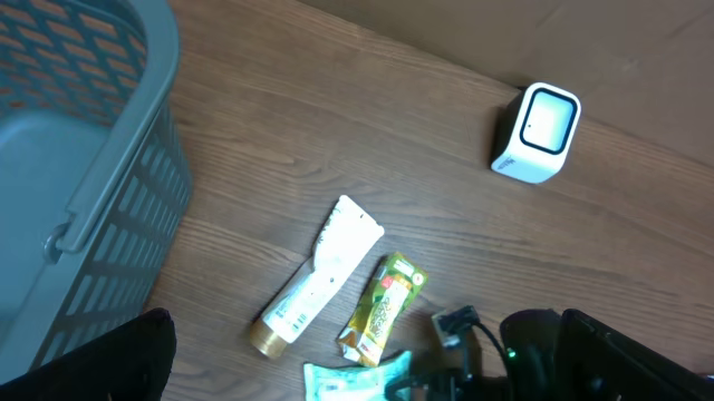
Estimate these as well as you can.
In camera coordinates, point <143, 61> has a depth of 0.291 m.
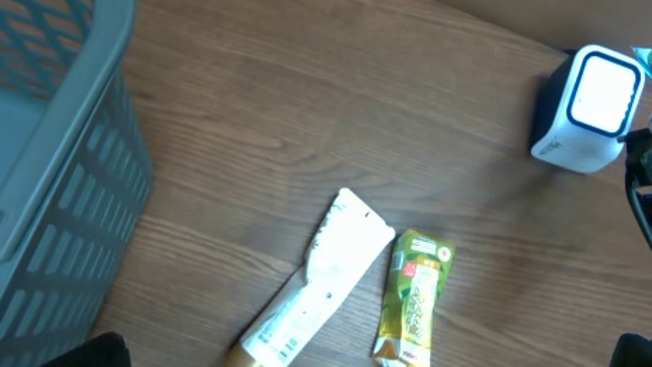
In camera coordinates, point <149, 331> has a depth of 0.444 m.
